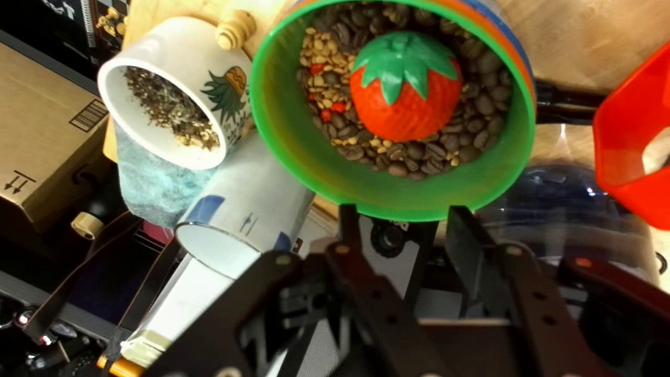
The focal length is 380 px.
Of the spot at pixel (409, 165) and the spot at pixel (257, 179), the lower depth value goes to the spot at pixel (409, 165).
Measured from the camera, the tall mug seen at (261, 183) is twenty-four centimetres away.
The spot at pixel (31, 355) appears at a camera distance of sixty-three centimetres.
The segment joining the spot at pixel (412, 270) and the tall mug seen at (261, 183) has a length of eleven centimetres.
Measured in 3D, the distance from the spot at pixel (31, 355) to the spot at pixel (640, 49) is eighty-six centimetres.
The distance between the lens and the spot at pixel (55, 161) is seventy-two centimetres.
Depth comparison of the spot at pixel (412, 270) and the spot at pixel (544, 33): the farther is the spot at pixel (412, 270).
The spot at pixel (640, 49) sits sixteen centimetres from the camera.
